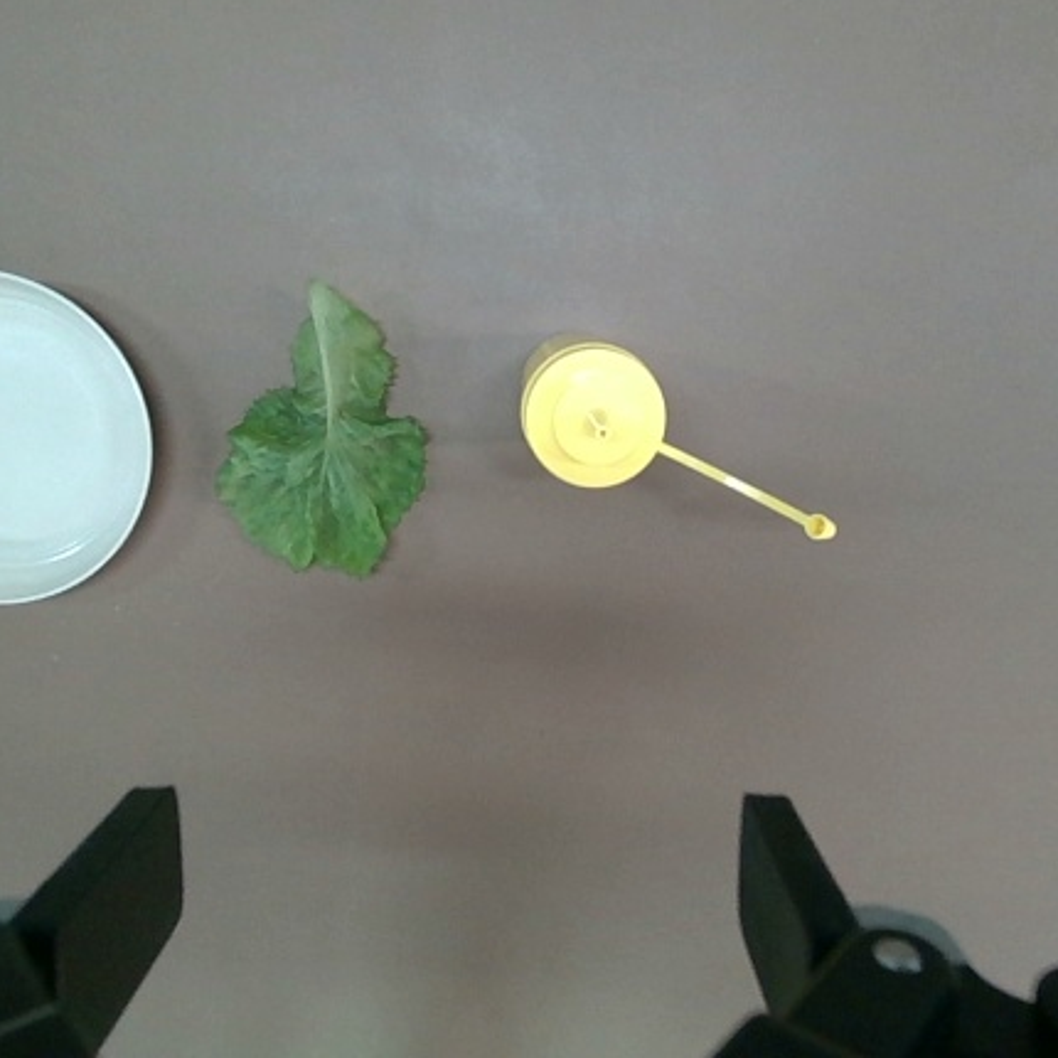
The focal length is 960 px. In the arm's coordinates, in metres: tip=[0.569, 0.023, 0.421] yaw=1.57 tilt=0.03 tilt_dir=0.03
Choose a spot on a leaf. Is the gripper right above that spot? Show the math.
Leaf: at (321, 473)
Going straight down, the gripper lands at: (507, 470)
Error right in the image ~ -0.110 m
Error up in the image ~ 0.002 m
Image right, in the arm's axes = (cos(yaw), sin(yaw)) = (cos(1.57), sin(1.57)) = (0.001, 1.000)
Image up, in the arm's axes = (-sin(yaw), cos(yaw)) = (-1.000, 0.001)
Move = error right * image right + error up * image up = -0.110 * (0.001, 1.000) + 0.002 * (-1.000, 0.001) = (-0.002, -0.110) m
New position = tip + move = (0.569, 0.023) + (-0.002, -0.110) = (0.567, -0.087) m
Length of the move = sqrt((-0.002)**2 + (-0.110)**2) = 0.110 m
Lined up (within 0.02 m)? 0.110 >= 0.02, so no
